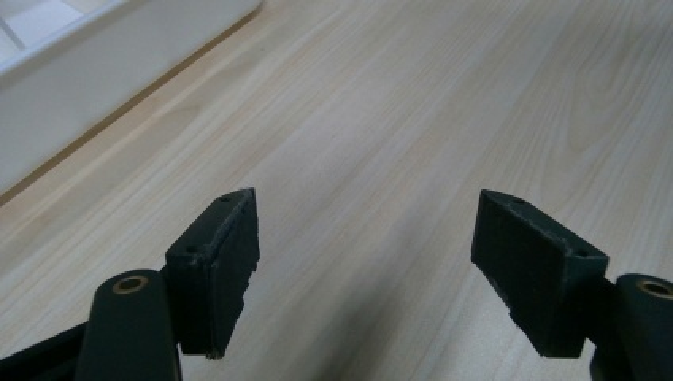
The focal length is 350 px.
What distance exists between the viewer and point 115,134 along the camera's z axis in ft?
0.552

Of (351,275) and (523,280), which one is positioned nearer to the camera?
(523,280)

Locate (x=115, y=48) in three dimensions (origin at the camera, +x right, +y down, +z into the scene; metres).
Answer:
(-0.094, -0.060, 0.144)

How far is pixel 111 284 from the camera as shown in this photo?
6.3 cm

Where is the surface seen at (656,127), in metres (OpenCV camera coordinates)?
(0.171, -0.034, 0.183)

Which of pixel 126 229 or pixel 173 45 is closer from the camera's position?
pixel 126 229

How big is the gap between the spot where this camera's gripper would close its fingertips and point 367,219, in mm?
39

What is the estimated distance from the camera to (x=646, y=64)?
20.6 centimetres

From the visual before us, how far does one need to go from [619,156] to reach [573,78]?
5.4cm

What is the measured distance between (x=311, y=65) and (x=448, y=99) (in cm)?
7.8

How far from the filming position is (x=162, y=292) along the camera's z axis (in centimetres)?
6.1

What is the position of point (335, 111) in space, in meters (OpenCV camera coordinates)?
(-0.001, -0.041, 0.180)

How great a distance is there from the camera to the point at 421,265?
0.143m

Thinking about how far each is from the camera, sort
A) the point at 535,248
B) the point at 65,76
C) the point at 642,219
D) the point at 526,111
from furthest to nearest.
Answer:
the point at 526,111 > the point at 642,219 > the point at 65,76 > the point at 535,248

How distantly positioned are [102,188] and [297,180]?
0.088 m

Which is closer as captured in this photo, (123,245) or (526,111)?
(123,245)

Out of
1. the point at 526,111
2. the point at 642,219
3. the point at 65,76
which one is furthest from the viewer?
the point at 526,111

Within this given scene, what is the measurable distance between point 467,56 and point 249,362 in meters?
0.196

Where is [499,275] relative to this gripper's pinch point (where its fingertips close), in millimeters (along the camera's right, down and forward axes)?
(33, 15, -23)

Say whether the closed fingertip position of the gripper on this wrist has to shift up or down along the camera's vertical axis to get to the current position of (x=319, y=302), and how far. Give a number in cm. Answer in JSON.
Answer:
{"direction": "down", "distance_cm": 3.6}

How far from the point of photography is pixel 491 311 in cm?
13.6

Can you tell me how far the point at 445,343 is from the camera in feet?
0.426

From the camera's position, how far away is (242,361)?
4.90 inches

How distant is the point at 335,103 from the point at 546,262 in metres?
0.133

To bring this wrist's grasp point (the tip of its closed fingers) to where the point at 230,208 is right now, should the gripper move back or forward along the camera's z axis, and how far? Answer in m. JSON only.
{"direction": "back", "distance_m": 0.030}

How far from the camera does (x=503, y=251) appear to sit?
0.088 m

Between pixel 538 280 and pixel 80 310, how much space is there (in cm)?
15.5
